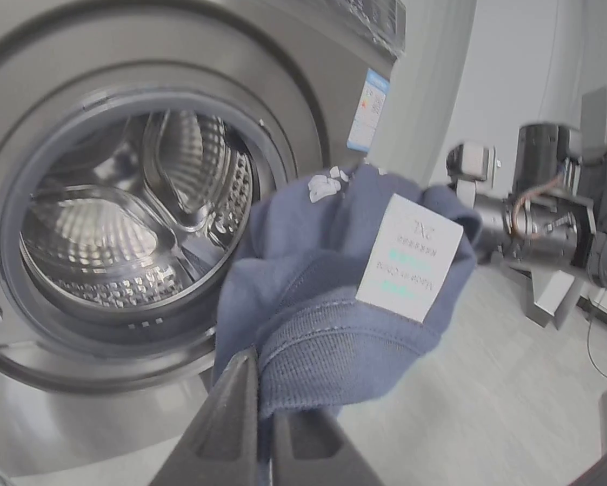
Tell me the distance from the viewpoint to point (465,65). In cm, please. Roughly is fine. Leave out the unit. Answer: 191
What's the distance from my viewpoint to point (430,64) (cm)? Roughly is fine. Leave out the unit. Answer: 149
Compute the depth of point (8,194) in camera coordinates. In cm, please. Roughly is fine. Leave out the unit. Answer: 13
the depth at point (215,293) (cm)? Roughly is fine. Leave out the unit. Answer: 41
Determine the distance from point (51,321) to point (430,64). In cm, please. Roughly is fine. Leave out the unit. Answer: 204
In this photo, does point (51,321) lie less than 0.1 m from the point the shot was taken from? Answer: No.
